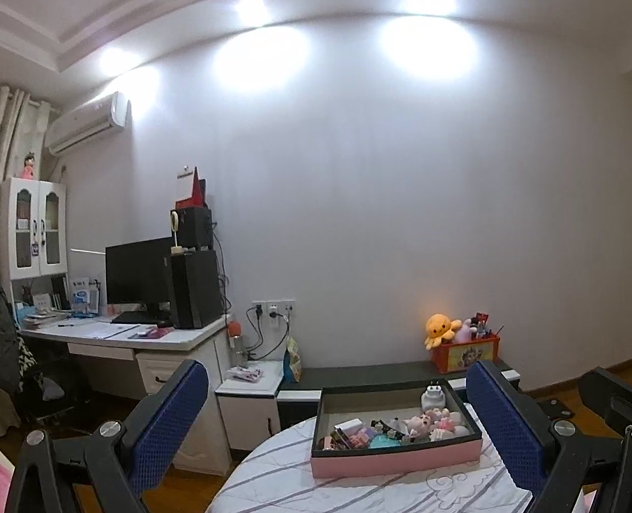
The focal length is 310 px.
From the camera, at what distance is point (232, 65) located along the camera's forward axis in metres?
1.64

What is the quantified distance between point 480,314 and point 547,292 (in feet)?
1.58

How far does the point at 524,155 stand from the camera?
4.745 ft

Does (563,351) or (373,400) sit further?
(563,351)

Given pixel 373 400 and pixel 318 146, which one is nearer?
pixel 373 400

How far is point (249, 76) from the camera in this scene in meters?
1.63

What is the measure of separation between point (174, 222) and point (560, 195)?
6.982ft

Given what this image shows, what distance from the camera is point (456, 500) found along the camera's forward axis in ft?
0.96

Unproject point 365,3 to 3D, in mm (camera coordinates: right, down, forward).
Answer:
(271, -1563, 1434)

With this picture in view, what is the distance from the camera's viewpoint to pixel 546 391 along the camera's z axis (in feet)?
4.66

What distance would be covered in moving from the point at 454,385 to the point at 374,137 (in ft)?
4.22

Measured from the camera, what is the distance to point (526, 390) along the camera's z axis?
1461 mm

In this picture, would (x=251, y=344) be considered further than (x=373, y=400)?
Yes

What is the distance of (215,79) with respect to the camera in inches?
65.06

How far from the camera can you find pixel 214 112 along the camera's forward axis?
1652mm

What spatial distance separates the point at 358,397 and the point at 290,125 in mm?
1437

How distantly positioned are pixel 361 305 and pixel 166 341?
0.95m

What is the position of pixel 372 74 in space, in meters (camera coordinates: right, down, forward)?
(0.306, -1.042, 1.544)

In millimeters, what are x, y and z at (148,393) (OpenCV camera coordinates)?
(-752, 591, 1144)

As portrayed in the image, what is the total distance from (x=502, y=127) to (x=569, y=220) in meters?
0.70

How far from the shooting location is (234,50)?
163.8 centimetres
